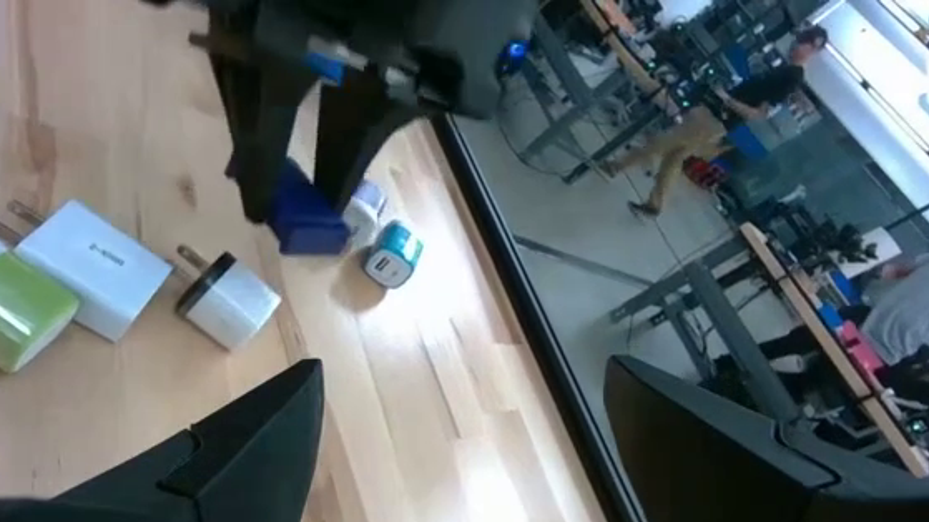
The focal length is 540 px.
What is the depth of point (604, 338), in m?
2.812
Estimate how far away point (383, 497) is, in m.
0.271
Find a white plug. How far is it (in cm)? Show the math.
Position in the image: (228, 301)
Endpoints: (194, 322), (238, 262)
Apparent size = sqrt((238 - 194)^2 + (322 - 262)^2) = 74 px
True size ≈ 3.3 cm
Depth = focal length * true size / apparent size = 540 * 3.3 / 74 = 24.1 cm
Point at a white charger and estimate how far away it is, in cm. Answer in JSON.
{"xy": [77, 248], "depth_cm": 20.5}
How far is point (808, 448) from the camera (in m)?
0.067
